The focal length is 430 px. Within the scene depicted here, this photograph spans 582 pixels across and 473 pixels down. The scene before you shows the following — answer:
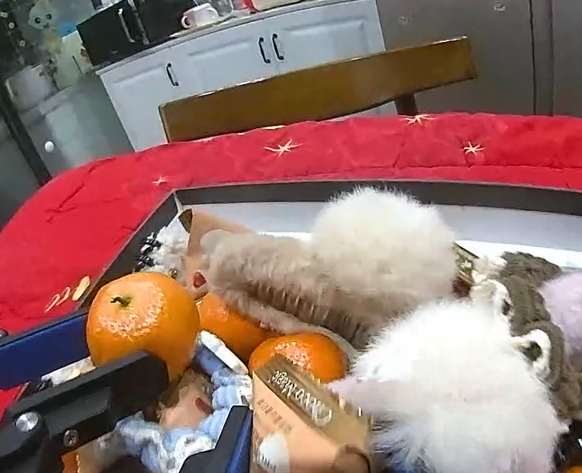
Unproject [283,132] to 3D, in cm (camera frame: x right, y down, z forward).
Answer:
(-0.8, -10.4, 41.7)

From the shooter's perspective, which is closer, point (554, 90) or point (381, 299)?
point (381, 299)

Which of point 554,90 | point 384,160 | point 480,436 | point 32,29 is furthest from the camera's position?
point 32,29

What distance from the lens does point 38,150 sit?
165.2cm

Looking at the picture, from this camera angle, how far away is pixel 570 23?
0.782m

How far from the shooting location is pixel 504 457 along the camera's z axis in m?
0.072

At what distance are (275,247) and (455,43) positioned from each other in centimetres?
55.3

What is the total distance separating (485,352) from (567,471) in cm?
6.1

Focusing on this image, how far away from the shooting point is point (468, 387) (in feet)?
0.259

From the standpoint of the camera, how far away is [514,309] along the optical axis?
0.306 feet

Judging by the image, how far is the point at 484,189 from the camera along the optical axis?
0.207m

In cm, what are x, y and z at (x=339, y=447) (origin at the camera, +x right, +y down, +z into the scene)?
(1.1, 4.7, 8.6)

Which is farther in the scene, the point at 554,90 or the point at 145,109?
the point at 145,109

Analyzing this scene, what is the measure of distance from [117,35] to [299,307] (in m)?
1.882

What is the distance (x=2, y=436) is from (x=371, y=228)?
13.1 cm

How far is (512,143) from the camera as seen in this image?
300mm

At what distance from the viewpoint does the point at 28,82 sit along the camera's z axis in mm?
1577

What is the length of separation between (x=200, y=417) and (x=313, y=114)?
0.600 metres

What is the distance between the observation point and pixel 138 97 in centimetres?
181.7

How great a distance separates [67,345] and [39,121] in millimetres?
1955

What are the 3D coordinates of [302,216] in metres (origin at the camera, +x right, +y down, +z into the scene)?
(0.007, -0.012, 0.259)

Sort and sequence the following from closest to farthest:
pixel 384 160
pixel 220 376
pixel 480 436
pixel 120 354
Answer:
pixel 480 436 < pixel 120 354 < pixel 220 376 < pixel 384 160

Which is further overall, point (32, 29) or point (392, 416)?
point (32, 29)
